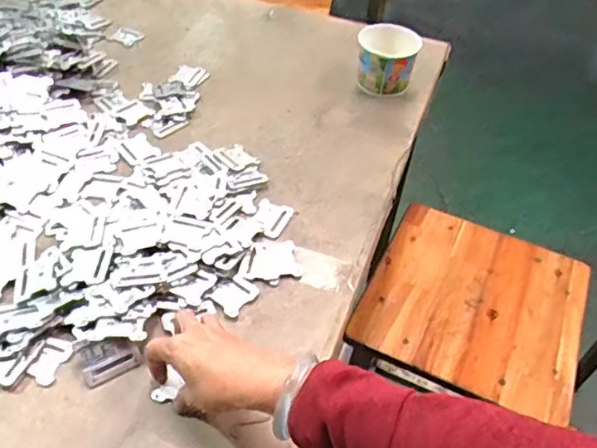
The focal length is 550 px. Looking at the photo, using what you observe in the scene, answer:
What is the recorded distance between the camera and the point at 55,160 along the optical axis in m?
0.69

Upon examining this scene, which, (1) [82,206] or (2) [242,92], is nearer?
(1) [82,206]

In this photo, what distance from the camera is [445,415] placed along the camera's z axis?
340 millimetres

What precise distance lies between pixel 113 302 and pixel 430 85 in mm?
580

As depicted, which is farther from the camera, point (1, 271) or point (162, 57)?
point (162, 57)

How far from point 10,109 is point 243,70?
1.120 feet

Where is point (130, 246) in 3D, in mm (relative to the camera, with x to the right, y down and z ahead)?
(-175, 24, 579)

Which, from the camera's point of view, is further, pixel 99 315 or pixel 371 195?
pixel 371 195

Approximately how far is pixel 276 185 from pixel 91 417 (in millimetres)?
341

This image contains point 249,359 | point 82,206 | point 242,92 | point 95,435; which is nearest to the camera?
point 249,359

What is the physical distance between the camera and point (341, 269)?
607 millimetres

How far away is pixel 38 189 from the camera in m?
0.65

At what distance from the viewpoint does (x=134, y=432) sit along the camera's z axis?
475 millimetres

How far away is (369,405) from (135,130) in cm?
53.3

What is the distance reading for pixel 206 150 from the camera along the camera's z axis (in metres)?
0.73

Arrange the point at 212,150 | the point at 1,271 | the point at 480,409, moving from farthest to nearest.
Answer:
the point at 212,150, the point at 1,271, the point at 480,409

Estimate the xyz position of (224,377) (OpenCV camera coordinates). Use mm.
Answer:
(-54, 113, 407)

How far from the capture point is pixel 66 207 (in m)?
0.64

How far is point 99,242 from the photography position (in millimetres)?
583

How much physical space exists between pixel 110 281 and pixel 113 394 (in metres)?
0.11

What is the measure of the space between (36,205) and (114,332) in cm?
22.5

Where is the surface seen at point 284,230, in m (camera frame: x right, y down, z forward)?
(-0.016, 0.007, 0.646)

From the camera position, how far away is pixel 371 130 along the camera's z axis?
789 millimetres
